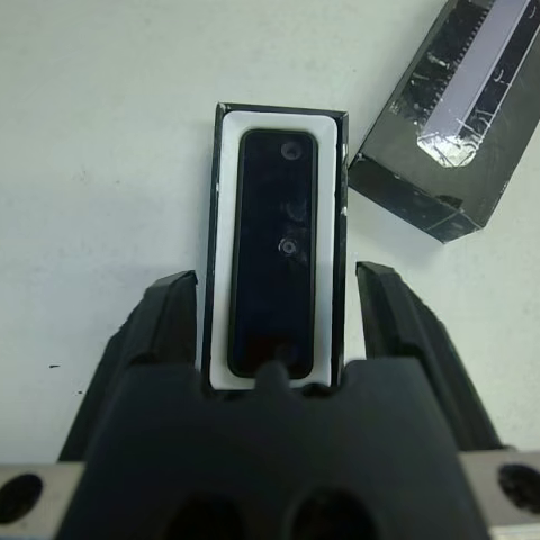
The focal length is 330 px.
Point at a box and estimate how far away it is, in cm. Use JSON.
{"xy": [217, 243], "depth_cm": 11.8}
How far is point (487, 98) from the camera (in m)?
0.13
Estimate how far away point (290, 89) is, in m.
0.15
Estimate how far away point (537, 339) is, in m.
0.15
